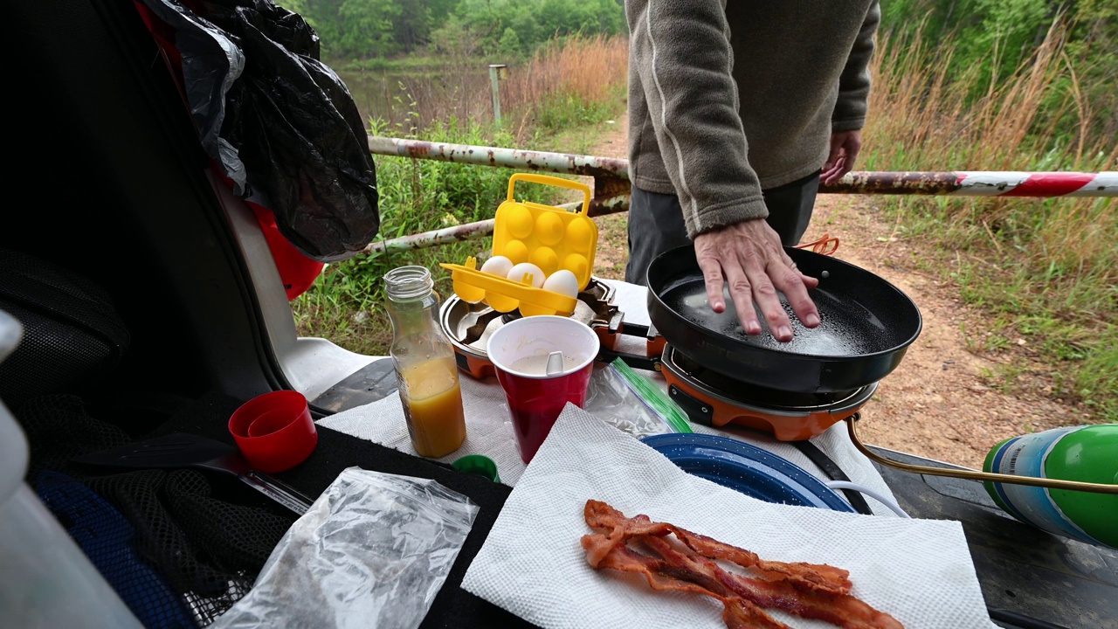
Q1. Is the red plastic cup at 531,374's width under 3.8 cm?
A1. No

Q2. Quick check: the glass bottle at 425,362 wider than 7 cm?
A2. No

Q3. How long is the glass bottle at 425,362, as best you can tell? Roughly is fine.
A3. 16 cm

Q4. Figure out the length of the red plastic cup at 531,374. Roughly is fine.
A4. 12 cm

Q5. What's the depth of the blue enamel plate in this frame? Roughly is fine.
A5. 43 cm

